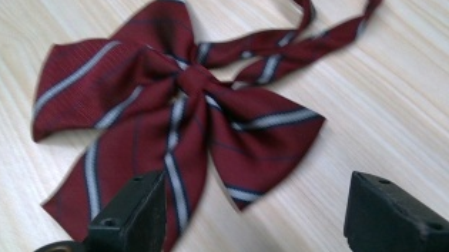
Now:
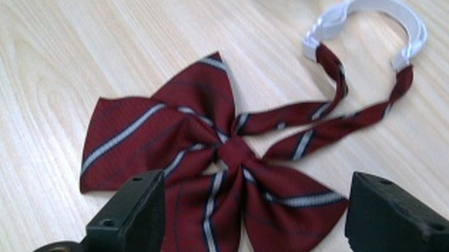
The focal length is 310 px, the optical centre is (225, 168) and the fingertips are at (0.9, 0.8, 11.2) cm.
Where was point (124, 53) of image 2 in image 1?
[81, 2]
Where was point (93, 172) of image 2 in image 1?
[45, 115]
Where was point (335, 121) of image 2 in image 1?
[304, 43]
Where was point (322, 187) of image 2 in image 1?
[294, 104]
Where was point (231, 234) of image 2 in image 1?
[197, 166]
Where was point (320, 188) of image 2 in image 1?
[291, 106]
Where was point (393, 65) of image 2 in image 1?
out of view
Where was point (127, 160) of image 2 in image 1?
[81, 96]
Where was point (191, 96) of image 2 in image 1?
[149, 31]
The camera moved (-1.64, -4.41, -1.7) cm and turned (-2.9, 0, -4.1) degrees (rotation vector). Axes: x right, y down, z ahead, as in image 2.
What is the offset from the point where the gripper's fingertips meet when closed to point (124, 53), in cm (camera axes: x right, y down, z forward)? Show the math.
Same point in image 1: (81, 2)
Lens distortion: small
With the camera's turn undone = (81, 2) rotated by (2.9, 0, 4.1) degrees = (90, -29)
Shift in y = -29 - 53 = -82 px
Pixels from centre = -29 - 168 = -197 px
Depth = (focal length · move down - pixels from centre · move ahead) / shift = (310 · (-4.41) - (-197) · (-1.7)) / (-82) = (-1367.1 - 334.9) / (-82) = -1702 / (-82) = 20.8 cm
Right of the camera = (x - centre x) · depth / focal length = (124 - 225) · 20.8 / 310 = -6.8 cm
Down from the camera = (y - centre y) · depth / focal length = (53 - 168) · 20.8 / 310 = -7.7 cm
Offset = (right, down, depth) - fingertips = (-6.8, -7.7, 20.8) - (0.9, 0.8, 11.2) = (-7.7, -8.5, 9.6) cm
Between the fingers? no
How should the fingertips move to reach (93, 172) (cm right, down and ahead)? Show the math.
Same point in image 1: (45, 115)
Lens distortion: small
With the camera's turn undone = (45, 115) rotated by (2.9, 0, 4.1) degrees = (48, 86)
Shift in y = 86 - 172 = -86 px
Pixels from centre = 86 - 168 = -82 px
Depth = (focal length · move down - pixels from centre · move ahead) / shift = (310 · (-4.41) - (-82) · (-1.7)) / (-86) = (-1367.1 - 139.4) / (-86) = -1506.5 / (-86) = 17.5 cm
Right of the camera = (x - centre x) · depth / focal length = (93 - 225) · 17.5 / 310 = -7.5 cm
Down from the camera = (y - centre y) · depth / focal length = (172 - 168) · 17.5 / 310 = 0.2 cm
Offset = (right, down, depth) - fingertips = (-7.5, 0.2, 17.5) - (0.9, 0.8, 11.2) = (-8.4, -0.6, 6.3) cm
Between the fingers? no
